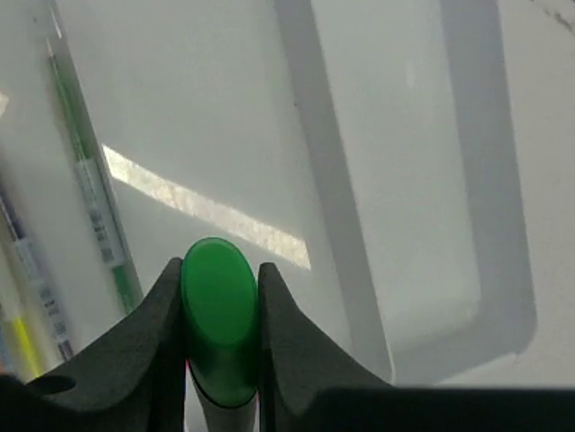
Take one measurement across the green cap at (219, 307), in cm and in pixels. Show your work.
Actual size ≈ 3.7 cm
Edges: (217, 237), (223, 405)
Apparent size = sqrt((223 - 217)^2 + (405 - 237)^2) = 168 px
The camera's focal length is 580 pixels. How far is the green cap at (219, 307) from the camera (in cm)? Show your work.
Depth = focal length * actual size / apparent size = 580 * 3.7 / 168 = 12.8 cm
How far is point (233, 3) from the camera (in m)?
0.270
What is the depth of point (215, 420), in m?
0.132
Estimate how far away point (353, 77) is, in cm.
29.6
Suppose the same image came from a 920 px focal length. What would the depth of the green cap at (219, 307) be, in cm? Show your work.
Depth = focal length * actual size / apparent size = 920 * 3.7 / 168 = 20.3 cm
